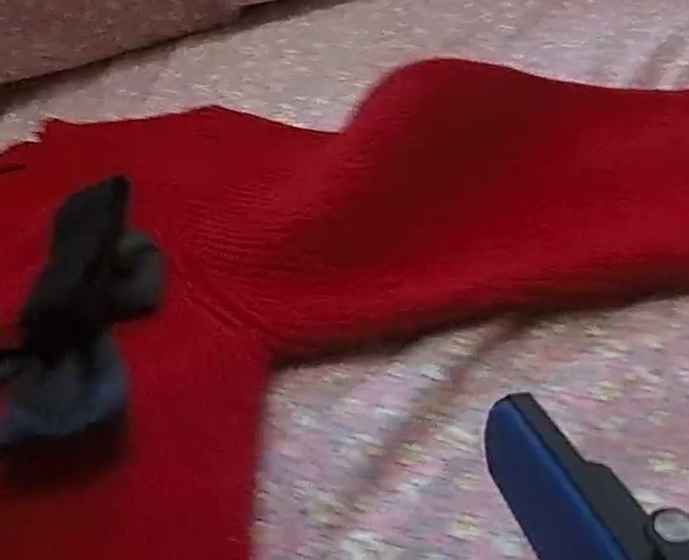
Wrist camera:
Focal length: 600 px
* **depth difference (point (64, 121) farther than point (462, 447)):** 20.0 cm.
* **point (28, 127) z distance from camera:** 39.9 cm.
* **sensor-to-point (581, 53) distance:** 33.8 cm.
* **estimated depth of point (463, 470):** 18.6 cm.
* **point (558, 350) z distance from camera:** 20.9 cm.
